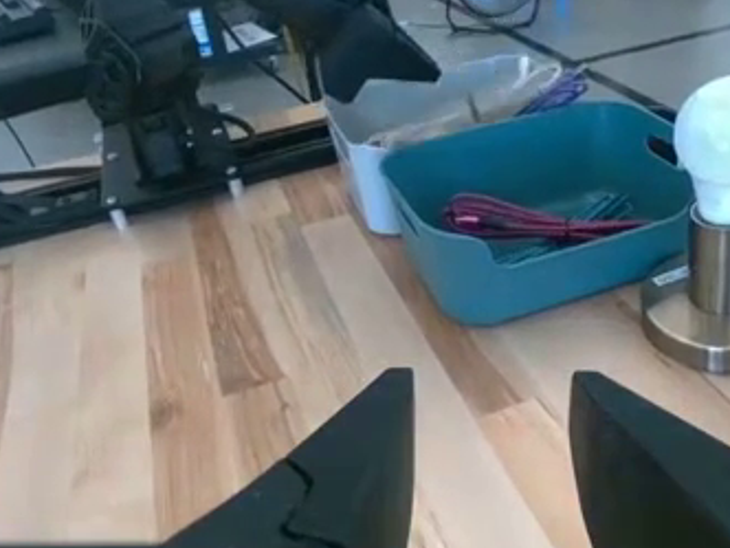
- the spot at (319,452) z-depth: 7.7 centimeters
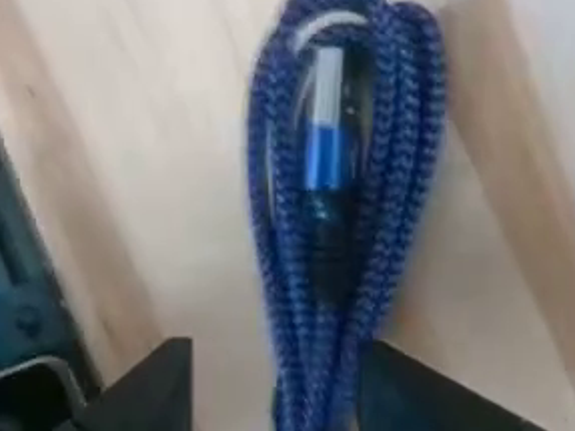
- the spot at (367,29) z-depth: 11.1 centimeters
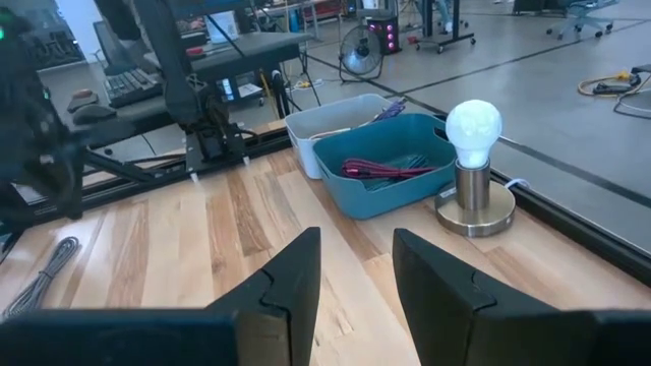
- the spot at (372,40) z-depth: 351.8 centimeters
